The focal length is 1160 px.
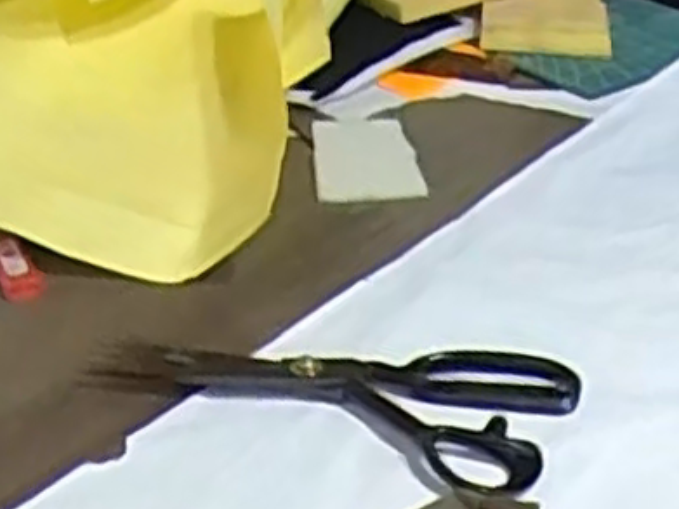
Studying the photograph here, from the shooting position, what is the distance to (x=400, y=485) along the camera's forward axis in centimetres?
53.7

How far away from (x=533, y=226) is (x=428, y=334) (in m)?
0.145

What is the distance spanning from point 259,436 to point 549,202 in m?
0.278

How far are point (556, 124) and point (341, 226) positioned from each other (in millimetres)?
225

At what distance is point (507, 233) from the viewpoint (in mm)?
717

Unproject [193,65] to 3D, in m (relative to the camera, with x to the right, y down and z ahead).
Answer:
(-0.118, -0.154, 0.933)

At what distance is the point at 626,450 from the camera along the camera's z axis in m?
0.553

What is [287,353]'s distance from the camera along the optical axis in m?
0.598

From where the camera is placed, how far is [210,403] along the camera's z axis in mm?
581

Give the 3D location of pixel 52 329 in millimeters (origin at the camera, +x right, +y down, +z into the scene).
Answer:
(-163, 42, 652)

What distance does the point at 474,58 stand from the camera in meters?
0.964

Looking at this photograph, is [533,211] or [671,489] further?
[533,211]

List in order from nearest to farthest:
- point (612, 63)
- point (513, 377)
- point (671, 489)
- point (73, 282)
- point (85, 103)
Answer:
point (671, 489)
point (513, 377)
point (73, 282)
point (85, 103)
point (612, 63)

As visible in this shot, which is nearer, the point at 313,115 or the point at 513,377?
the point at 513,377

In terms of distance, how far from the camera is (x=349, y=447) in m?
0.560

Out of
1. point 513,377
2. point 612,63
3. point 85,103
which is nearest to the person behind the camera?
point 513,377

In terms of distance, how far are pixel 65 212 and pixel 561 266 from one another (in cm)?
29.8

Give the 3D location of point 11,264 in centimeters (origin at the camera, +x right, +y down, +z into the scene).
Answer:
(-19.6, 0.6, 68.6)

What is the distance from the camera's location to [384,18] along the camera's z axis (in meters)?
1.032

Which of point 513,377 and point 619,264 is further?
point 619,264

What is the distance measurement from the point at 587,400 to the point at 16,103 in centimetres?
45.9

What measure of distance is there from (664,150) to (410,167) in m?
0.172

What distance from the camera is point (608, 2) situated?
40.60 inches
